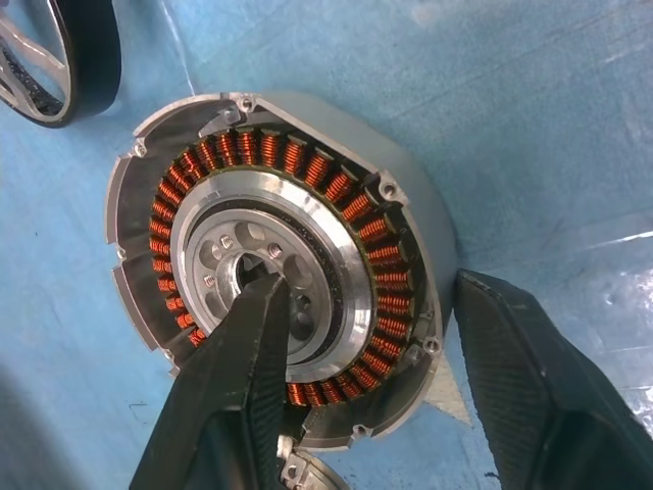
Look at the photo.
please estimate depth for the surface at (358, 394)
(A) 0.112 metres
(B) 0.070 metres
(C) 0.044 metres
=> (A) 0.112 metres
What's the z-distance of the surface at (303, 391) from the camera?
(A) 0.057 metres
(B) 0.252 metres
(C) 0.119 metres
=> (C) 0.119 metres
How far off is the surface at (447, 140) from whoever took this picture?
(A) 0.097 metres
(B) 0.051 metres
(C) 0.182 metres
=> (A) 0.097 metres
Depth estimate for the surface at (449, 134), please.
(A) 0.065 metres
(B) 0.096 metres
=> (B) 0.096 metres
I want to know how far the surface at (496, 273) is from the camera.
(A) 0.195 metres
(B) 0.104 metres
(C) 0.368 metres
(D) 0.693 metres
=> (B) 0.104 metres
